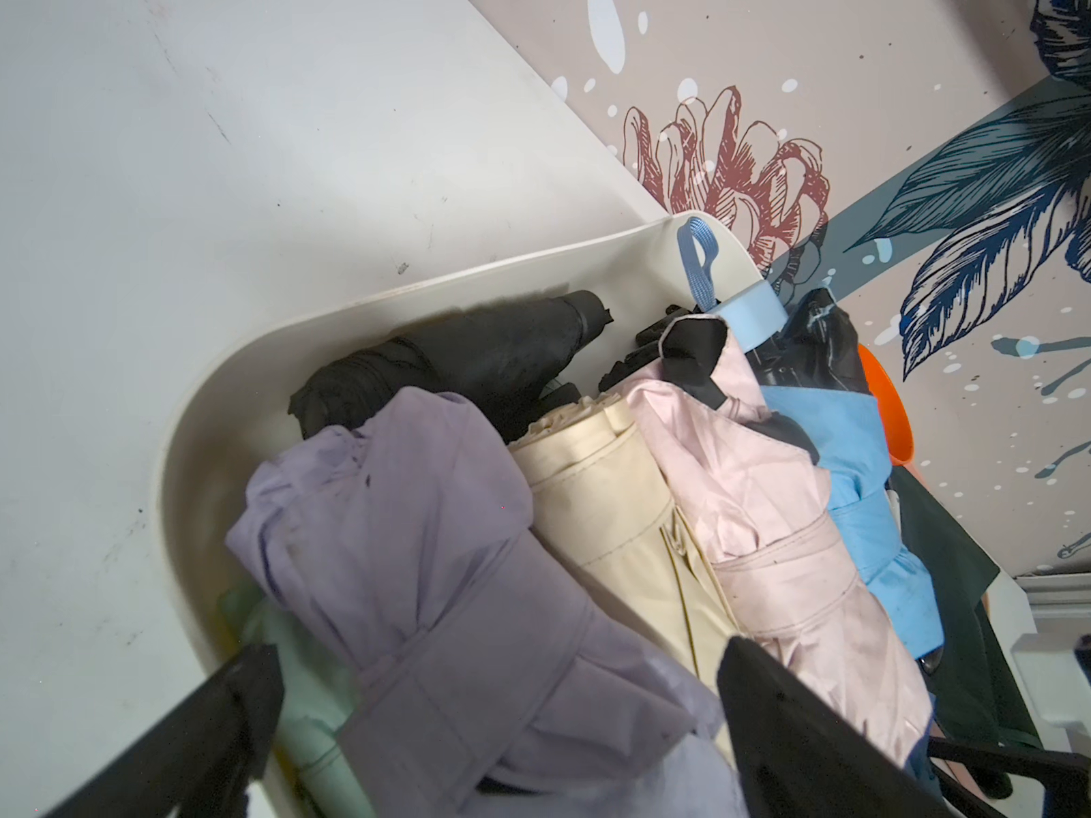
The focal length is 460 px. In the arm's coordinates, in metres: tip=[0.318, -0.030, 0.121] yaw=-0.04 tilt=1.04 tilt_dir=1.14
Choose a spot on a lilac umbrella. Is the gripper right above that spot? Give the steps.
Lilac umbrella: at (423, 567)
Spot straight below the gripper: (468, 657)
Offset right in the image ≈ -0.014 m
Offset up in the image ≈ 0.017 m
Image right, in the arm's axes = (cos(yaw), sin(yaw)) = (cos(-0.04), sin(-0.04)) = (0.999, -0.040)
Image up, in the arm's axes = (-sin(yaw), cos(yaw)) = (0.040, 0.999)
Move = offset right * image right + offset up * image up = -0.014 * (0.999, -0.040) + 0.017 * (0.040, 0.999) = (-0.013, 0.018) m
New position = tip + move = (0.318, -0.030) + (-0.013, 0.018) = (0.305, -0.012) m
Length of the move = sqrt((-0.013)^2 + 0.018^2) = 0.022 m
Lined up (within 0.02 m)? 0.022 >= 0.02, so no
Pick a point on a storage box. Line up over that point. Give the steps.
Storage box: at (351, 311)
Spot straight below the gripper: (468, 657)
Offset right in the image ≈ -0.035 m
Offset up in the image ≈ 0.090 m
Image right, in the arm's axes = (cos(yaw), sin(yaw)) = (cos(-0.04), sin(-0.04)) = (0.999, -0.040)
Image up, in the arm's axes = (-sin(yaw), cos(yaw)) = (0.040, 0.999)
Move = offset right * image right + offset up * image up = -0.035 * (0.999, -0.040) + 0.090 * (0.040, 0.999) = (-0.031, 0.091) m
New position = tip + move = (0.318, -0.030) + (-0.031, 0.091) = (0.287, 0.061) m
Length of the move = sqrt((-0.031)^2 + 0.091^2) = 0.096 m
Already lined up (within 0.02 m)? 0.096 >= 0.02, so no
